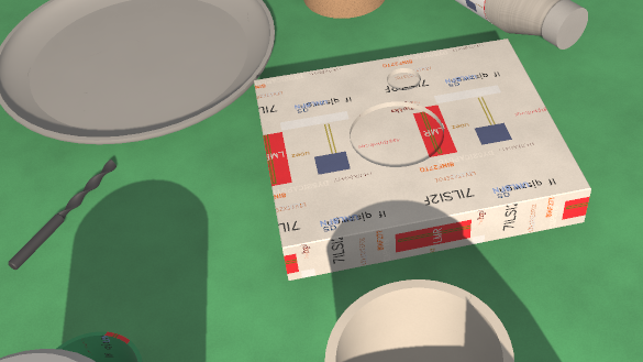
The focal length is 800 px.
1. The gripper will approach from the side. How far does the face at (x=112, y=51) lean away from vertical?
90 deg.
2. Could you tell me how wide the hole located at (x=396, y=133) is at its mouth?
5.4 cm.
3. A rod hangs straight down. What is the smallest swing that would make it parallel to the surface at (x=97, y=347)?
5 deg.
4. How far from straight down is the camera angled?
43 deg.
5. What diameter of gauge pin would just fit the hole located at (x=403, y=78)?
2.1 cm.
